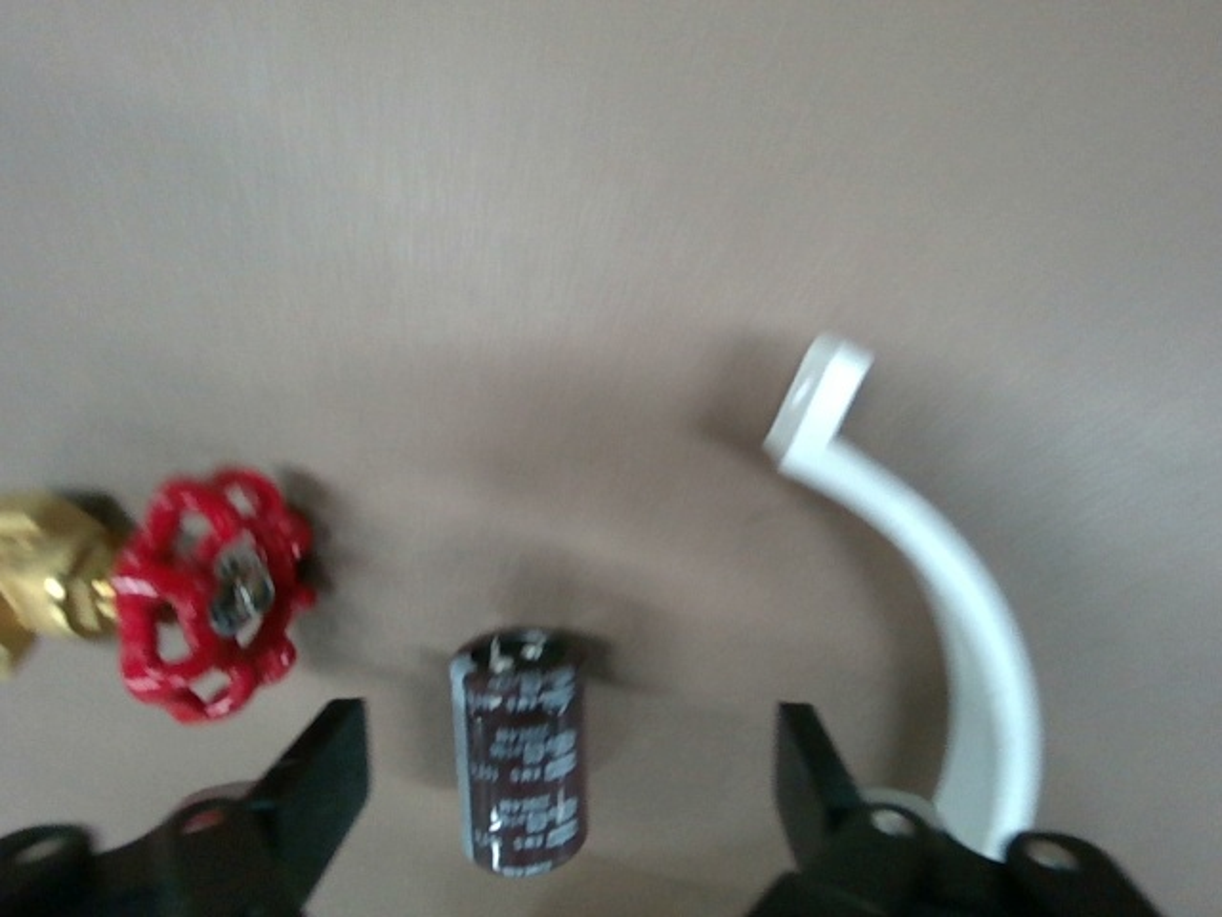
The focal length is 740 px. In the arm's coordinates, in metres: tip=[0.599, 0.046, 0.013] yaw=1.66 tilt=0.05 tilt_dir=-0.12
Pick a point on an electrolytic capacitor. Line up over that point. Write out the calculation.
Electrolytic capacitor: pixel (518, 753)
Where the gripper would land: (570, 746)
Offset right in the picture: about -0.010 m
Offset up in the picture: about 0.003 m
Picture right, in the arm's axes = (cos(yaw), sin(yaw)) = (cos(1.66), sin(1.66)) = (-0.089, 0.996)
Picture up, in the arm's axes = (-sin(yaw), cos(yaw)) = (-0.996, -0.089)
Move = offset right * picture right + offset up * picture up = -0.010 * (-0.089, 0.996) + 0.003 * (-0.996, -0.089) = (-0.002, -0.010) m
New position = tip + move = (0.599, 0.046) + (-0.002, -0.010) = (0.597, 0.036) m
Length of the move = sqrt((-0.002)^2 + (-0.010)^2) = 0.010 m
Lined up to begin with (within 0.02 m)? 0.010 < 0.02, so yes
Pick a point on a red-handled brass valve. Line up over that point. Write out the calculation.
Red-handled brass valve: pixel (201, 593)
Where the gripper would land: (570, 746)
Offset right in the picture: about -0.065 m
Offset up in the picture: about 0.044 m
Picture right, in the arm's axes = (cos(yaw), sin(yaw)) = (cos(1.66), sin(1.66)) = (-0.089, 0.996)
Picture up, in the arm's axes = (-sin(yaw), cos(yaw)) = (-0.996, -0.089)
Move = offset right * picture right + offset up * picture up = -0.065 * (-0.089, 0.996) + 0.044 * (-0.996, -0.089) = (-0.038, -0.069) m
New position = tip + move = (0.599, 0.046) + (-0.038, -0.069) = (0.561, -0.023) m
Length of the move = sqrt((-0.038)^2 + (-0.069)^2) = 0.079 m
Lined up to begin with (within 0.02 m)? 0.079 >= 0.02, so no
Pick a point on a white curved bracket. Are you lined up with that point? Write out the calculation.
White curved bracket: pixel (944, 593)
Where the gripper would land: (570, 746)
Offset right in the picture: about 0.081 m
Offset up in the picture: about 0.034 m
Picture right, in the arm's axes = (cos(yaw), sin(yaw)) = (cos(1.66), sin(1.66)) = (-0.089, 0.996)
Picture up, in the arm's axes = (-sin(yaw), cos(yaw)) = (-0.996, -0.089)
Move = offset right * picture right + offset up * picture up = 0.081 * (-0.089, 0.996) + 0.034 * (-0.996, -0.089) = (-0.041, 0.078) m
New position = tip + move = (0.599, 0.046) + (-0.041, 0.078) = (0.558, 0.124) m
Length of the move = sqrt((-0.041)^2 + 0.078^2) = 0.088 m
Lined up (within 0.02 m)? 0.088 >= 0.02, so no
